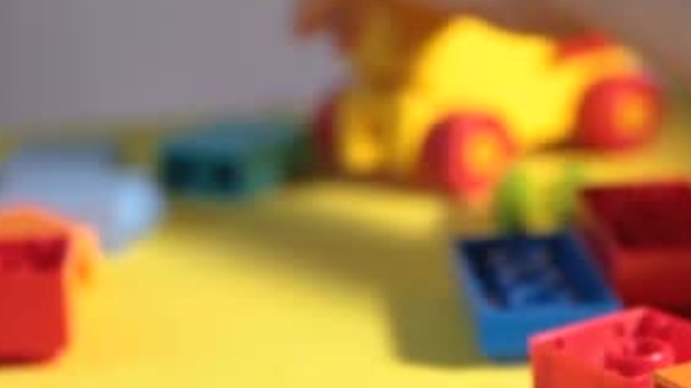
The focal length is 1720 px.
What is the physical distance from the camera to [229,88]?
127 centimetres

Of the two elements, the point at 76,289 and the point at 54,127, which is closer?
the point at 76,289

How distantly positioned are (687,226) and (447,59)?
175mm

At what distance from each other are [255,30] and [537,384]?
79 centimetres

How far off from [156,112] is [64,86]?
0.25 ft

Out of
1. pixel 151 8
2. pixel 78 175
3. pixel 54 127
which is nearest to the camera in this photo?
pixel 78 175

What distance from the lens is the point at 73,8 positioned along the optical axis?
125 cm

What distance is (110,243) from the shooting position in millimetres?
683

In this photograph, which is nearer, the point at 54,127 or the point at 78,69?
the point at 54,127

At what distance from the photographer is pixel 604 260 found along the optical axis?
60 centimetres

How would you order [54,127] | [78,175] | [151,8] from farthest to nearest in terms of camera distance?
[151,8], [54,127], [78,175]

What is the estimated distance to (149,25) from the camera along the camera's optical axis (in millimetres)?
1253

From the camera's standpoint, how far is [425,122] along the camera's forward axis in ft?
2.47

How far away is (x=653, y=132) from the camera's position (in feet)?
2.63

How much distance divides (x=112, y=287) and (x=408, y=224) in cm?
13

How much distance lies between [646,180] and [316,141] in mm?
181

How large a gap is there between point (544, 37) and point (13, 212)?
0.71 feet

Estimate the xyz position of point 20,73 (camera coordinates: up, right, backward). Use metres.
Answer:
(0.09, -0.24, -1.28)

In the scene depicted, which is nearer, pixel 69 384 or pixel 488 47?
pixel 69 384

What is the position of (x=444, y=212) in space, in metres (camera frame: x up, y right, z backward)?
(-0.01, 0.04, -0.72)

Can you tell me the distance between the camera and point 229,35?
49.4 inches

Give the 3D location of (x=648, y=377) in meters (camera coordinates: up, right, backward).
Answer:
(-0.05, 0.08, -0.46)

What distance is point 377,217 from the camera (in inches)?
28.4
